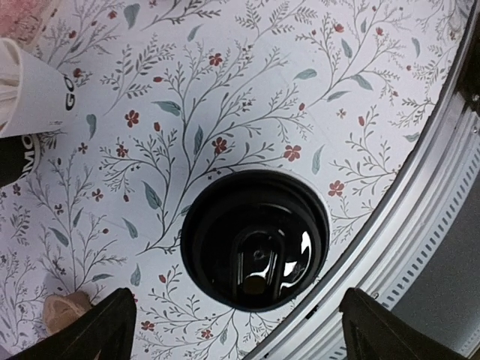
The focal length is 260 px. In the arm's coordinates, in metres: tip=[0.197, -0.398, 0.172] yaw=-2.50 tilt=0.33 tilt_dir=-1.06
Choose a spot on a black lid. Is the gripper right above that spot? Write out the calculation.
Black lid: at (253, 243)
Spot straight below the gripper: (236, 267)
Error right in the image ~ 0.009 m
Error up in the image ~ 0.013 m
Image right, in the arm's axes = (cos(yaw), sin(yaw)) = (cos(-2.50), sin(-2.50)) = (-0.801, -0.598)
Image up, in the arm's axes = (-sin(yaw), cos(yaw)) = (0.598, -0.801)
Move = error right * image right + error up * image up = 0.009 * (-0.801, -0.598) + 0.013 * (0.598, -0.801) = (0.001, -0.016) m
Target = tip + move = (0.197, -0.398) + (0.001, -0.016) = (0.198, -0.414) m
Distance to move = sqrt(0.001**2 + (-0.016)**2) = 0.016 m
Lined up (within 0.02 m)? 0.016 < 0.02, so yes
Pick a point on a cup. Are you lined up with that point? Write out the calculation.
Cup: at (43, 106)
Spot straight below the gripper: (236, 267)
Error right in the image ~ -0.166 m
Error up in the image ~ 0.104 m
Image right, in the arm's axes = (cos(yaw), sin(yaw)) = (cos(-2.50), sin(-2.50)) = (-0.801, -0.598)
Image up, in the arm's axes = (-sin(yaw), cos(yaw)) = (0.598, -0.801)
Move = error right * image right + error up * image up = -0.166 * (-0.801, -0.598) + 0.104 * (0.598, -0.801) = (0.195, 0.016) m
Target = tip + move = (0.197, -0.398) + (0.195, 0.016) = (0.392, -0.382) m
Distance to move = sqrt(0.195**2 + 0.016**2) = 0.196 m
Lined up (within 0.02 m)? 0.196 >= 0.02, so no
